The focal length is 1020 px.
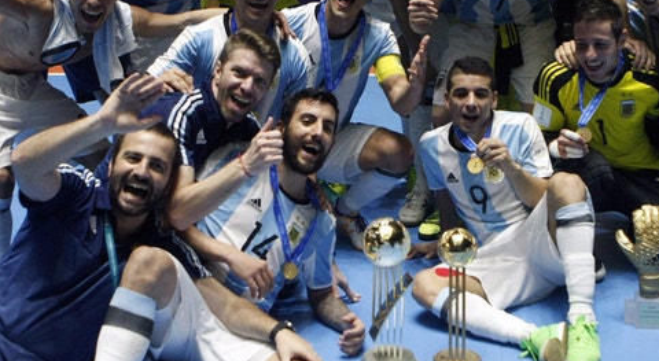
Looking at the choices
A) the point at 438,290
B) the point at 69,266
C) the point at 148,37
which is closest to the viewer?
the point at 69,266

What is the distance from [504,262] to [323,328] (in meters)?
0.88

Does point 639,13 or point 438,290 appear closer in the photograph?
point 438,290

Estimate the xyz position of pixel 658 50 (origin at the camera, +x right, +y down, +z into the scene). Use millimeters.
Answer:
(1750, -693, 5318)

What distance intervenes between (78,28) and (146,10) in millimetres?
1147

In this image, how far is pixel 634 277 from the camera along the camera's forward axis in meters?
5.13

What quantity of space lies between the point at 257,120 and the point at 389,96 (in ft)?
2.37

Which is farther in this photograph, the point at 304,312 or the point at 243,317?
the point at 304,312

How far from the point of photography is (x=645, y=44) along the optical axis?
5173 millimetres

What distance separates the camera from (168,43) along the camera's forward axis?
5.92 metres

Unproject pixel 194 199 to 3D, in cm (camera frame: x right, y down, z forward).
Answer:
(-52, 7, 401)

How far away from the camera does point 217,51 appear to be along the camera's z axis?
16.5 ft

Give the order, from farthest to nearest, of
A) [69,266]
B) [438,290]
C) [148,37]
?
[148,37]
[438,290]
[69,266]

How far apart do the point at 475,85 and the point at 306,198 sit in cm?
91

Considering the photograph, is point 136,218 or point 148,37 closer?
point 136,218

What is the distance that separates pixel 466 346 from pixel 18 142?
226 cm

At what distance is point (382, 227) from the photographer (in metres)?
3.79

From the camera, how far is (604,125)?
5.08 meters

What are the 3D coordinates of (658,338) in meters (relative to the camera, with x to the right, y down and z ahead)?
(1.42, 0.68, 4.35)

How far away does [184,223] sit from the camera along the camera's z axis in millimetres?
4089

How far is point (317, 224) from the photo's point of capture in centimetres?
442

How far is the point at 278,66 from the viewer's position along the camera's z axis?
4636 mm

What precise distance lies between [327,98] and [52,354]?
1.48m
